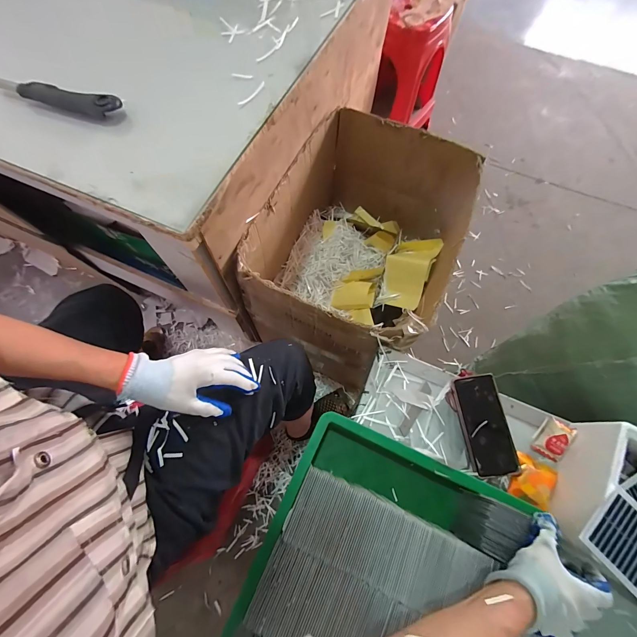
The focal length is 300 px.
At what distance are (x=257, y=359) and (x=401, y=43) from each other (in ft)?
4.154

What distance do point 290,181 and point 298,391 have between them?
488mm

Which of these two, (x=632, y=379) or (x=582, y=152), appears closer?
(x=632, y=379)

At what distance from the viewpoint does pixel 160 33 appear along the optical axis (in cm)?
106.0

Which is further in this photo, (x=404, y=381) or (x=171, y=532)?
(x=404, y=381)

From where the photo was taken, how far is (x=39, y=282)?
118.2 cm

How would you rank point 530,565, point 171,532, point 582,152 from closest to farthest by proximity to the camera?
point 530,565
point 171,532
point 582,152

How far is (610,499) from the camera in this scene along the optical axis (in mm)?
404

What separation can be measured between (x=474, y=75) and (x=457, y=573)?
2283 mm

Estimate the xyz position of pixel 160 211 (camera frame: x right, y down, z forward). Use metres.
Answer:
(-0.186, -0.126, 0.354)

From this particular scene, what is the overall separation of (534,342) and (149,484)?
0.911 metres

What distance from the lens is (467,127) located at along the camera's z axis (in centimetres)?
157.3

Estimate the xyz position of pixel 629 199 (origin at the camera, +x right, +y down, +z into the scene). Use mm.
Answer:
(1444, -553, 1394)

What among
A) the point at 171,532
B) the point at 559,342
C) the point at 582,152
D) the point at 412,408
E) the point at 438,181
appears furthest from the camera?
the point at 582,152

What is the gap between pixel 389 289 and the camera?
883 millimetres

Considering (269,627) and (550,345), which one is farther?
(550,345)

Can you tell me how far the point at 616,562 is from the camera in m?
0.382

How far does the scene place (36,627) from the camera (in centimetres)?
15.9

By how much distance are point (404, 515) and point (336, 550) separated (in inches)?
3.85

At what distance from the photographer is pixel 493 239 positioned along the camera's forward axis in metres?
1.311

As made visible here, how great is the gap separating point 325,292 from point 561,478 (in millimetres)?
628

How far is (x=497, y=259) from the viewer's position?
127.0 centimetres

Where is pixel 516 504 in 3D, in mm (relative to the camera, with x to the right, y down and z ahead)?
(276, 260, 421)
